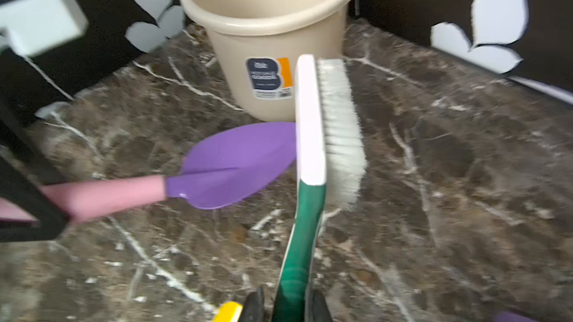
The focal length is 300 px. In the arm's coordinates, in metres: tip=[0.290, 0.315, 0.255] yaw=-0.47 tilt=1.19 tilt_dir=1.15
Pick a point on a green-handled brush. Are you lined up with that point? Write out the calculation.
Green-handled brush: pixel (331, 158)
Going straight down, the gripper lands at: (283, 305)
Error right in the picture ≈ 0.021 m
Error up in the picture ≈ 0.052 m
Picture right, in the arm's axes = (cos(yaw), sin(yaw)) = (cos(-0.47), sin(-0.47)) = (0.892, -0.453)
Picture up, in the arm's axes = (-sin(yaw), cos(yaw)) = (0.453, 0.892)
Move = error right × picture right + error up × picture up = 0.021 × (0.892, -0.453) + 0.052 × (0.453, 0.892) = (0.042, 0.037) m
Target = tip + move = (0.290, 0.315) + (0.042, 0.037) = (0.332, 0.352) m
Length of the move = √(0.042² + 0.037²) = 0.056 m
Lined up (within 0.02 m)? 0.056 ≥ 0.02, so no
